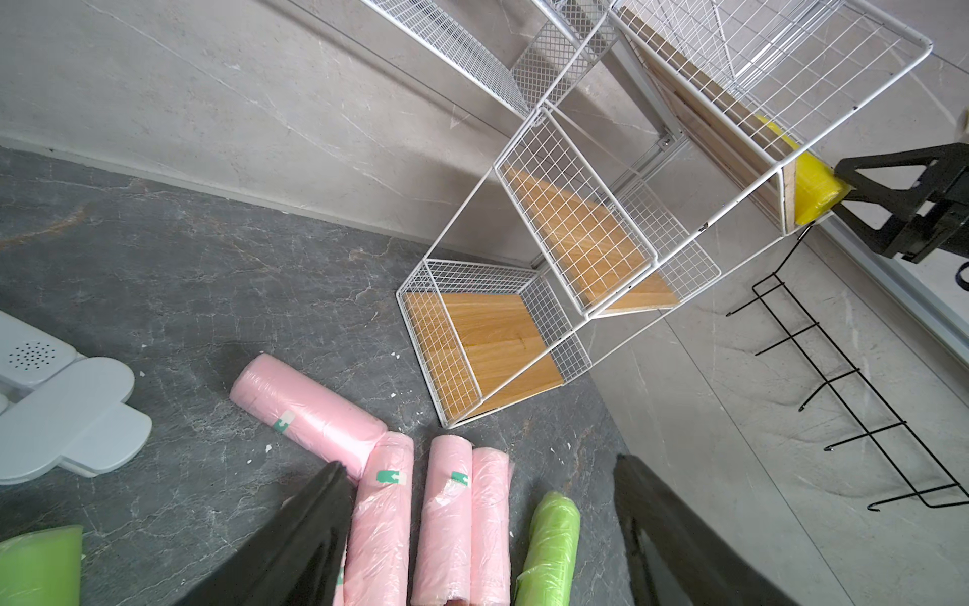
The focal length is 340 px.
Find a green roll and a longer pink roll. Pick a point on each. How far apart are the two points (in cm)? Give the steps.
Green roll: pixel (546, 539), depth: about 38.7 cm
Longer pink roll: pixel (442, 571), depth: about 29.4 cm
Difference across the image: about 11.5 cm
Depth difference = 38.7 - 29.4 = 9.3 cm
Distance = sqrt(difference across the image^2 + depth difference^2) = sqrt(11.5^2 + 9.3^2) = 14.8 cm
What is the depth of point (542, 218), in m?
0.35
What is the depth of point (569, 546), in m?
0.38
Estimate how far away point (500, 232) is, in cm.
73.8
